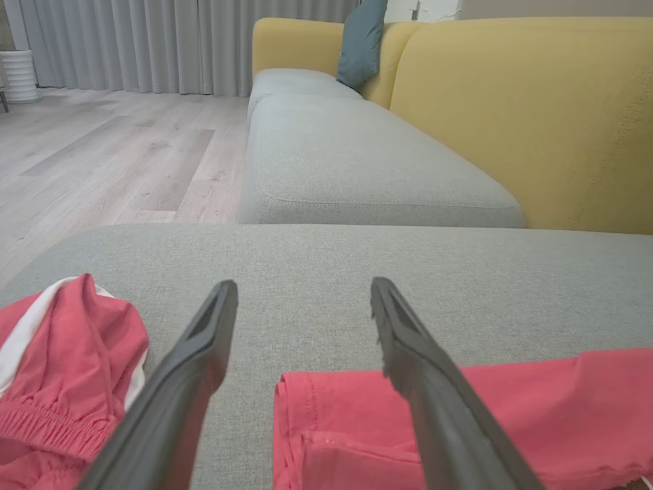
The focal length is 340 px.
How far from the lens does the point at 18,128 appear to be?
1.917 meters

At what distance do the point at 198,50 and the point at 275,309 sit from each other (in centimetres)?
368.3

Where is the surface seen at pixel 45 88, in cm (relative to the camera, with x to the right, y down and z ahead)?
(-265.4, -148.6, 303.1)

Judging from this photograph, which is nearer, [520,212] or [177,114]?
[520,212]

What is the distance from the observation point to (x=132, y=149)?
5.843 ft

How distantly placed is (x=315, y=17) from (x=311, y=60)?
104.6 cm

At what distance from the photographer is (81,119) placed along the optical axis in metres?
2.202

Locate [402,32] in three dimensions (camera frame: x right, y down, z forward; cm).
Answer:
(33.4, -94.4, 157.0)

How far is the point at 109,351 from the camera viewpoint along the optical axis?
20.5 centimetres

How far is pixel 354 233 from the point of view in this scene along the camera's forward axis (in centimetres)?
45.0

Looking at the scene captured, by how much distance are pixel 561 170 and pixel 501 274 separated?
1.450 feet

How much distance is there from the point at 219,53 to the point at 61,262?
11.633 ft

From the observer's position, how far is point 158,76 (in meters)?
3.245

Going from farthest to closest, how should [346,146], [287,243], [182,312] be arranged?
1. [346,146]
2. [287,243]
3. [182,312]

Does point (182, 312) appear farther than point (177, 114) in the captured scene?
No

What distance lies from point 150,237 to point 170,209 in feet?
3.052

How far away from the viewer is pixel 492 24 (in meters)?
0.985

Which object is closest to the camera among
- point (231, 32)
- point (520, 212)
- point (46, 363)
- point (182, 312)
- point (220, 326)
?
point (220, 326)

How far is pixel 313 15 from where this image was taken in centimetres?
327.1

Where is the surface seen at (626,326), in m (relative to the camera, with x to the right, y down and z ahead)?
(0.273, 0.074, 0.318)

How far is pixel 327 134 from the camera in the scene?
0.893 m

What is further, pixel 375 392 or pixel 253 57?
pixel 253 57

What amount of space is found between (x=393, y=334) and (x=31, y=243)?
1.264 meters
